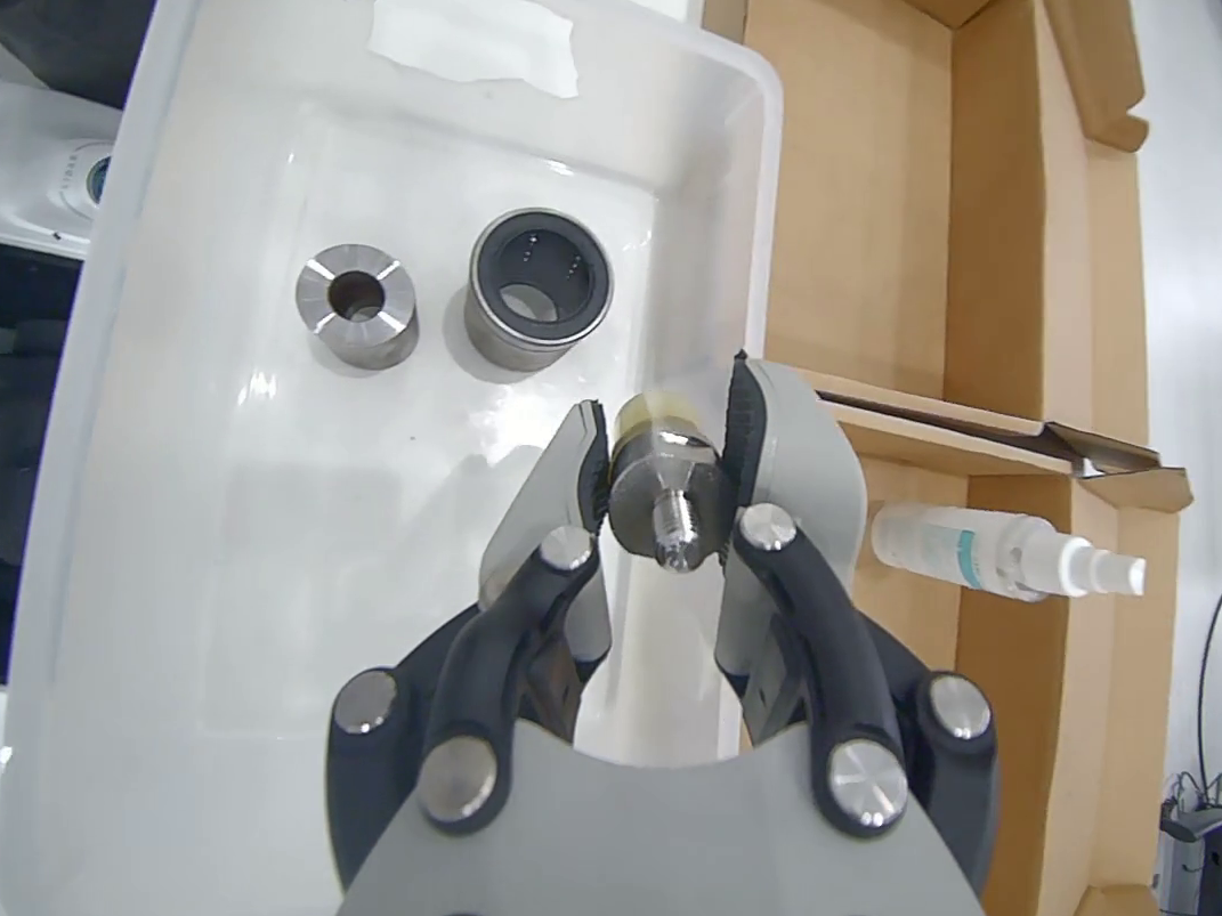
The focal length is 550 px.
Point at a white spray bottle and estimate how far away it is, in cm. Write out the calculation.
Location: (995, 557)
Endpoints: (1000, 596), (1016, 514)
Apparent size = √((1016 - 1000)² + (596 - 514)²) = 84 px
Actual size ≈ 4.0 cm
Depth = focal length · actual size / apparent size = 550 · 4.0 / 84 = 26.2 cm
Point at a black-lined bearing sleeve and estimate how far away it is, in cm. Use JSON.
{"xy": [536, 285], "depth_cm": 24.9}
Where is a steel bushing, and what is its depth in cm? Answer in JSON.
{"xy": [358, 301], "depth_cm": 20.4}
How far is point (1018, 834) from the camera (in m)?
0.294
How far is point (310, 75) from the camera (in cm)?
22.8
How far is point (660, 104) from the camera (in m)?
0.235
